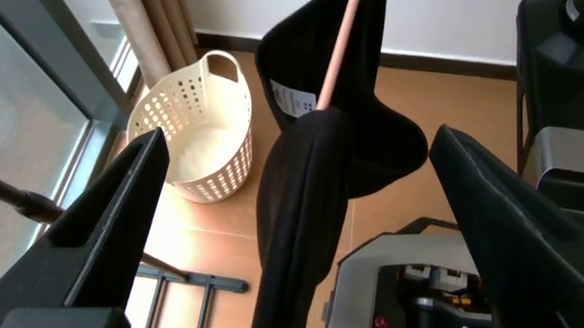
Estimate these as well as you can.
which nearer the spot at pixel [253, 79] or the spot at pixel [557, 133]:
spot at pixel [557, 133]
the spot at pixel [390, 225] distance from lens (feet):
4.1
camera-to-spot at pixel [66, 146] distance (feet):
4.3
